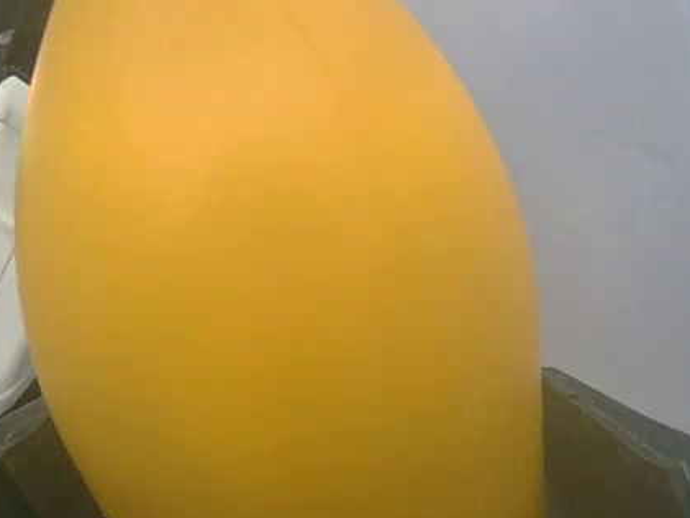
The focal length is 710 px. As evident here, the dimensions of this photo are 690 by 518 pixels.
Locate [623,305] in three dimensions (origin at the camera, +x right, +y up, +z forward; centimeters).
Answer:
(23.8, -4.1, 61.1)

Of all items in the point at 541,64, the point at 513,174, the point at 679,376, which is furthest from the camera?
the point at 679,376

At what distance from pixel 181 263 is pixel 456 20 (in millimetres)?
488

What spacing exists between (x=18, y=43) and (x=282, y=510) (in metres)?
0.199

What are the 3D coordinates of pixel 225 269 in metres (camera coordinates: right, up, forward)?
(-0.015, -0.001, 0.087)

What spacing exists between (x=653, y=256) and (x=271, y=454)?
55.1 centimetres

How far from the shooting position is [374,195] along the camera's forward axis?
89mm

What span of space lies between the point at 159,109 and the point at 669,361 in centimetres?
63.1

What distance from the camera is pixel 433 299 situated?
9.4 cm

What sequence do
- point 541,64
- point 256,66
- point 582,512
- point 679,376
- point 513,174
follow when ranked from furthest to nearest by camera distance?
point 679,376 > point 513,174 > point 541,64 > point 582,512 > point 256,66

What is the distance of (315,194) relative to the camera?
0.287 feet

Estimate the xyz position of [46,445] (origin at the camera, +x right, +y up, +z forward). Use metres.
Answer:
(-0.046, -0.029, 0.107)

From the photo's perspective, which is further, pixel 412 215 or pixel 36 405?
pixel 36 405

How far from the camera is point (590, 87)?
0.526 metres

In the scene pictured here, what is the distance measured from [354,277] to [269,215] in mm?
13

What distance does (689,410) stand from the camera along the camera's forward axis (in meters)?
0.646

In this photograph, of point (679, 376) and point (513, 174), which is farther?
point (679, 376)

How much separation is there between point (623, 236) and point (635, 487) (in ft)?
1.713

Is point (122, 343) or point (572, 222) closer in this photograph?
point (122, 343)

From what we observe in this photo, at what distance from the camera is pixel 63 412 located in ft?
0.336

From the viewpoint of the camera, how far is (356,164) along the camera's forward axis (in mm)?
89

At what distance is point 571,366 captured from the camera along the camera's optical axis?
0.661 metres

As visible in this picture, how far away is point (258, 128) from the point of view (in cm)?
8.6
